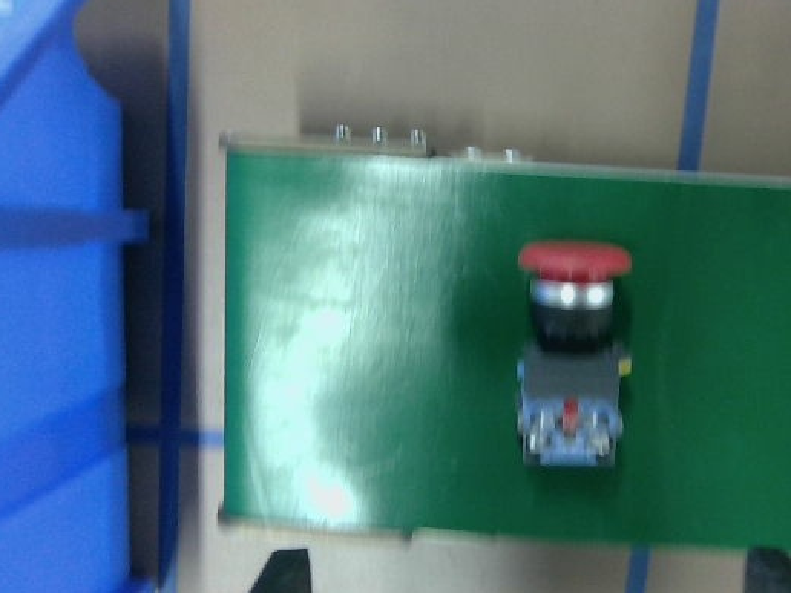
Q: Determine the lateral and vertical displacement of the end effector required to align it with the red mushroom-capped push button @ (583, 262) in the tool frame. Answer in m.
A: 0.025 m to the right; 0.062 m up.
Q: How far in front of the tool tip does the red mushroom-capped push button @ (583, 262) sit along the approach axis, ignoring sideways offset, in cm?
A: 11.2 cm.
